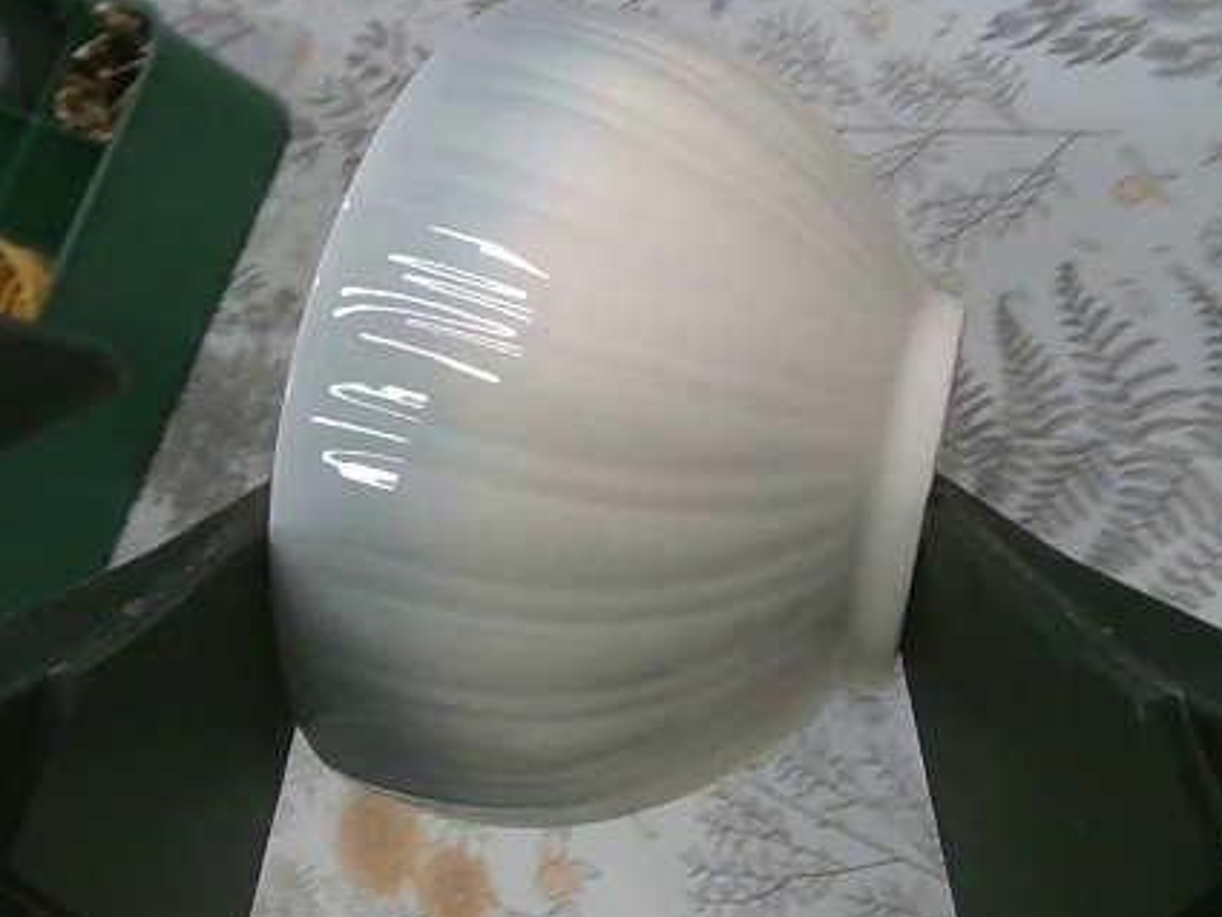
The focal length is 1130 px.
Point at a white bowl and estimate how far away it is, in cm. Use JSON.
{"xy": [628, 352], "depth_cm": 11.2}
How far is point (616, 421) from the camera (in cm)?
11.1
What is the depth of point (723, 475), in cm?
11.5
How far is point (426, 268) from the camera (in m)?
0.115
